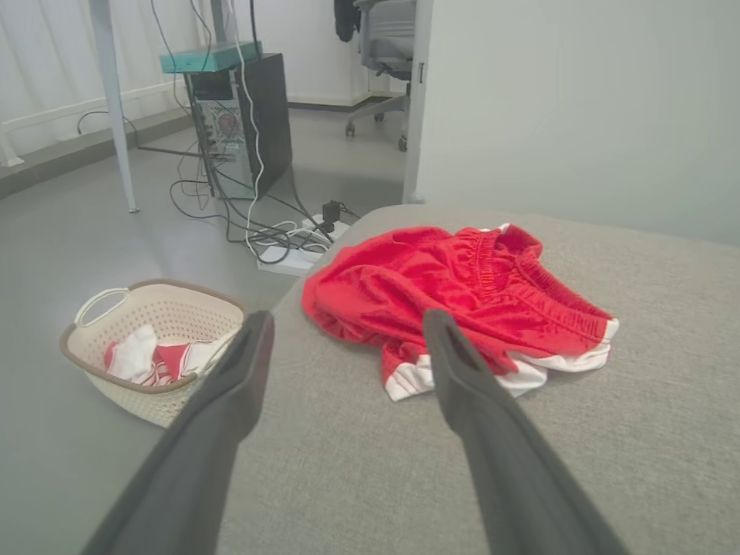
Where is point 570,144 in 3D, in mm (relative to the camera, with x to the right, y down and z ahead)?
(361, -240, 696)

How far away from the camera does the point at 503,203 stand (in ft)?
2.63

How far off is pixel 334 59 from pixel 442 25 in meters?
2.12

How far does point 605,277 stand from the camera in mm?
369

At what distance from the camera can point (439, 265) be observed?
33.0cm

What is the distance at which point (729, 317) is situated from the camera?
31.9 cm

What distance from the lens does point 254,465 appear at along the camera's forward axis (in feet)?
0.78

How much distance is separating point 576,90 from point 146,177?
1682 millimetres

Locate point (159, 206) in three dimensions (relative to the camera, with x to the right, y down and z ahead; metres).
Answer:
(-0.830, -0.280, 1.462)

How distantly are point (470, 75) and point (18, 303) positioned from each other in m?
1.22

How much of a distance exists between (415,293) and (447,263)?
0.08 meters

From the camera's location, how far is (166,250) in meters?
1.21

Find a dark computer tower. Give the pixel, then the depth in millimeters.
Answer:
[243,124], 1283 millimeters

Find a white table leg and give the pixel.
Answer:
(112, 109)

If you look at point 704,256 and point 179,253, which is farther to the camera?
point 179,253

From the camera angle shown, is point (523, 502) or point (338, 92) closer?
point (523, 502)

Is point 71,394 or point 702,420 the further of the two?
point 71,394

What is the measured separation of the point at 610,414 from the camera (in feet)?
0.82

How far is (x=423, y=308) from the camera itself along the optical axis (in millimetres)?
265
